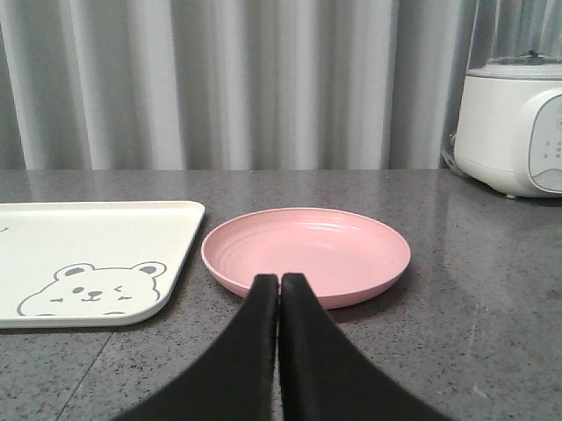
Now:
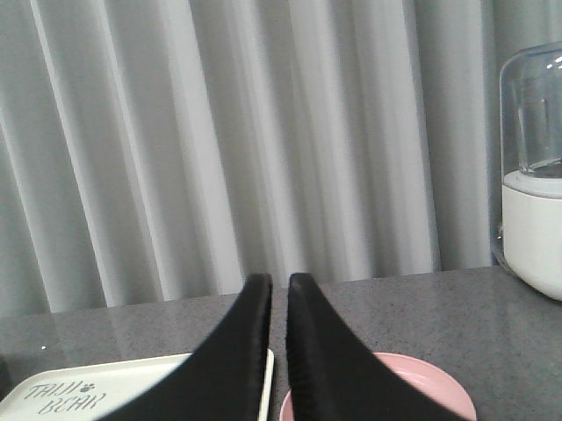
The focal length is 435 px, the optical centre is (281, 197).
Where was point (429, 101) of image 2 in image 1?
out of view
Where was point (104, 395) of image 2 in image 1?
[7, 228]
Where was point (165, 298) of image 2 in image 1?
[93, 167]
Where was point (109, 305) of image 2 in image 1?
[28, 168]
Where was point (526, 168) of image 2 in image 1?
[493, 59]
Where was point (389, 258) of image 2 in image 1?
[339, 153]
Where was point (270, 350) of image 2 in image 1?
[201, 205]
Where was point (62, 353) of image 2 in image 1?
out of view
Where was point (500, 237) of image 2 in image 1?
[452, 139]
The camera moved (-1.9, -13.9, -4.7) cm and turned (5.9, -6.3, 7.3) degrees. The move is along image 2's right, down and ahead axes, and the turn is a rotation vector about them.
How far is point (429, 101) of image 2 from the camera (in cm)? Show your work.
Match in image 1: out of view, so can't triangulate
Depth ≈ 79.5 cm
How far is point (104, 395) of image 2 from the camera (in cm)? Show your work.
Match in image 1: (7, 228)
Lens distortion: small
Corrected for the turn = (7, 228) rotated by (-5.9, 6.3, -7.3) degrees = (74, 301)
Parallax in y = 301 - 395 = -94 px
Pixels from centre = 301 - 197 = 104 px
Depth = (focal length × move down - pixels from centre × move ahead) / parallax = (435 × (-13.9) - 104 × (-4.7)) / (-94) = (-6046.5 - (-488.8)) / (-94) = -5557.7 / (-94) = 59.1 cm
